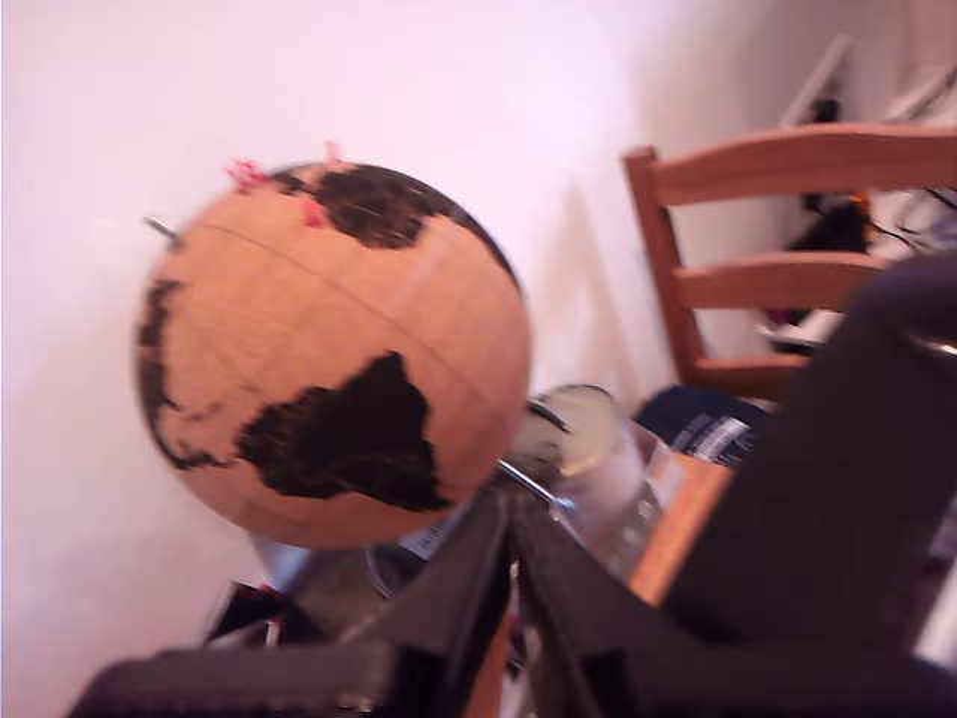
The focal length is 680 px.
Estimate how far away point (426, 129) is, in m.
0.64
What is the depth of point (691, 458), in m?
0.64
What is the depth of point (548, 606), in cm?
9.0
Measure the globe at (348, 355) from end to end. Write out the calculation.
Physical span ≈ 21.4 cm
Edges: (138, 355), (528, 355)
Apparent span = 528 - 138 = 390 px
